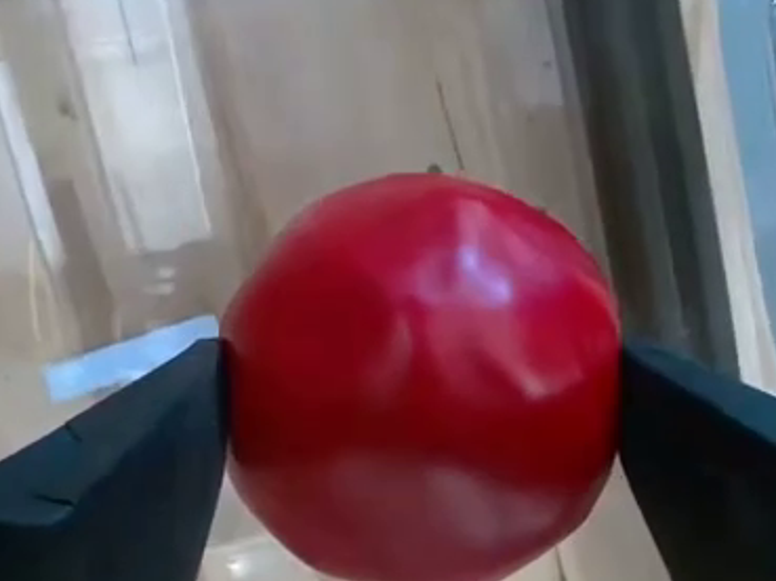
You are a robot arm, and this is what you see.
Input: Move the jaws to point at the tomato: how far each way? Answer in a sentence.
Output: Relative to where the gripper currently aims, the tomato lies 0.003 m left and 0.014 m up.
